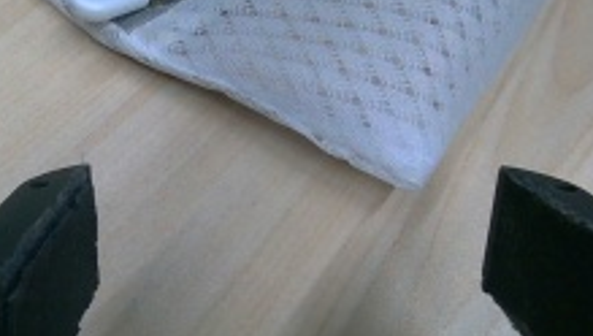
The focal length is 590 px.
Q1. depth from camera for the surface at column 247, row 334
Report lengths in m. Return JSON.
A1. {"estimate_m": 0.117}

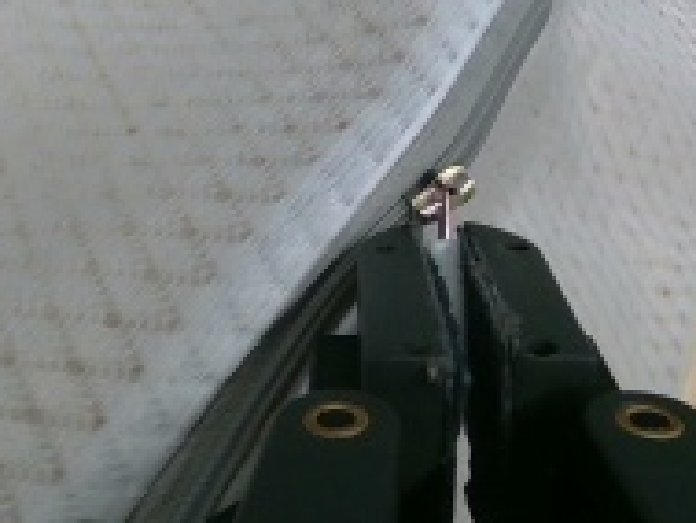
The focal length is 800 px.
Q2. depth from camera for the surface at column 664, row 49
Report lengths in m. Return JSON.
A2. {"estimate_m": 0.204}

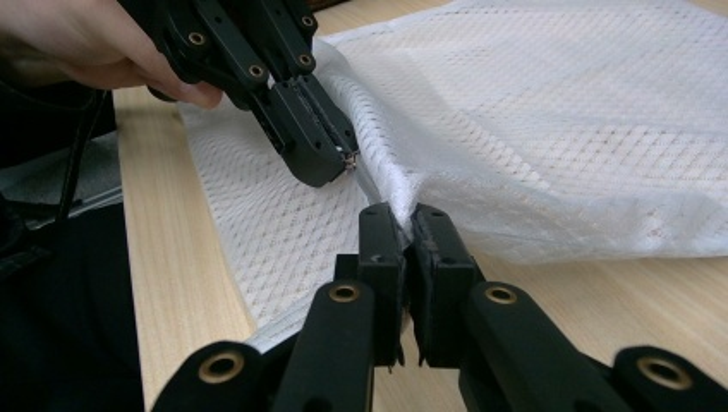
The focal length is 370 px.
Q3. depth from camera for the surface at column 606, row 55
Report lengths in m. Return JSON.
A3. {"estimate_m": 0.247}

